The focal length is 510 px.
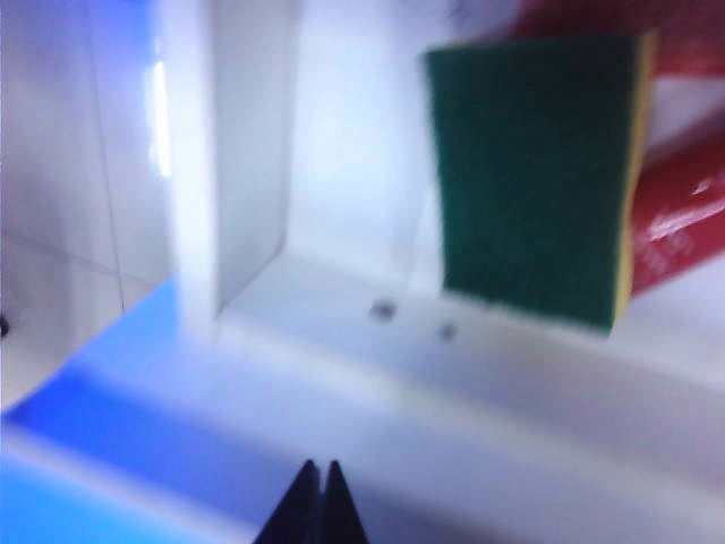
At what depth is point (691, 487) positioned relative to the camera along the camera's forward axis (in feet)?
0.65

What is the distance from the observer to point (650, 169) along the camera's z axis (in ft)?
0.60

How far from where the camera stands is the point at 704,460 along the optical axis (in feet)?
0.67

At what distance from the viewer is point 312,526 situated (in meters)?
0.08

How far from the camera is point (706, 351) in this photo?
22.0 cm

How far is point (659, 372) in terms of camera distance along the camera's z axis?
0.23 metres

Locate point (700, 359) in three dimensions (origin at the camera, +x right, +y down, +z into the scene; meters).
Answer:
(0.143, 0.039, 0.223)

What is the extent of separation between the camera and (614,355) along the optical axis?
9.34 inches

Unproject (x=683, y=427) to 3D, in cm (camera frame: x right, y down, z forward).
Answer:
(13.0, 6.5, 21.4)

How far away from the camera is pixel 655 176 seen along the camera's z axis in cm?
18.2

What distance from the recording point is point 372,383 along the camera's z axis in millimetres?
216
